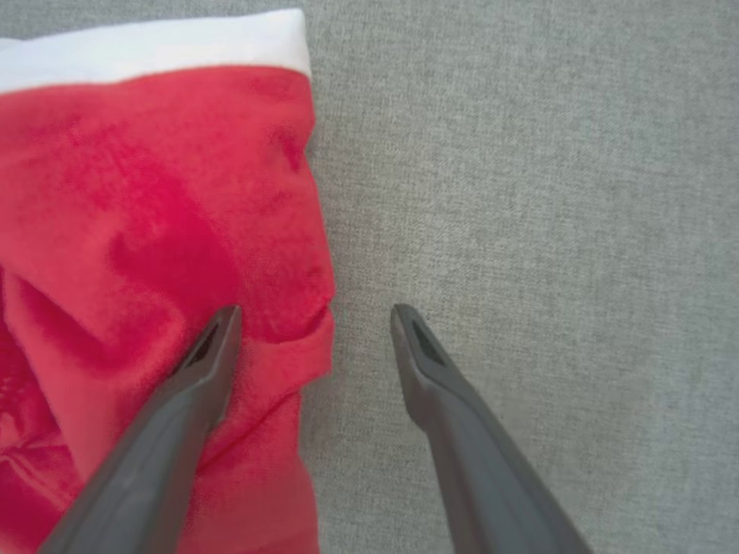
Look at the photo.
Can you tell if pixel 346,44 is more than 5 cm away from the camera?
Answer: Yes.
Checking: how far is pixel 513,221 from my camera right now, in cm?
Answer: 12.2 cm.
Distance between pixel 354,143 and pixel 625,521 please
Answer in cm.
Answer: 14.5 cm.
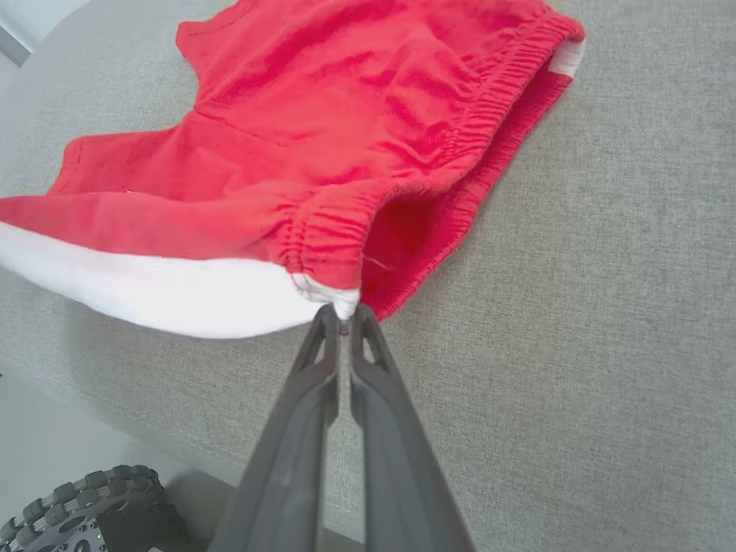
Can you tell if pixel 549,220 is more than 10 cm away from the camera?
Answer: Yes.
Checking: how far is the robot wheel @ 90,514 from my camera right now, in cm?
Answer: 37.9 cm.
Distance between the shorts @ 327,138 and the robot wheel @ 90,514 please
Answer in cm.
Answer: 45.9 cm.
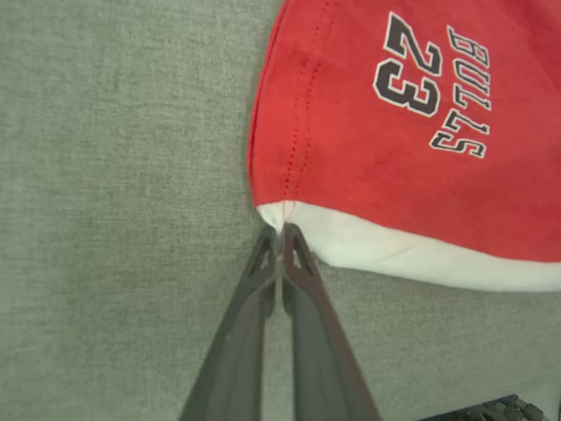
Can you tell if the shorts @ 429,145 is more than 6 cm away from the camera?
Answer: Yes.
Checking: how far is pixel 90,240 from my camera right now, in cm?
Answer: 8.4 cm.
Distance between pixel 68,295 and the shorts @ 429,145 please
Answer in cm.
Answer: 14.0 cm.
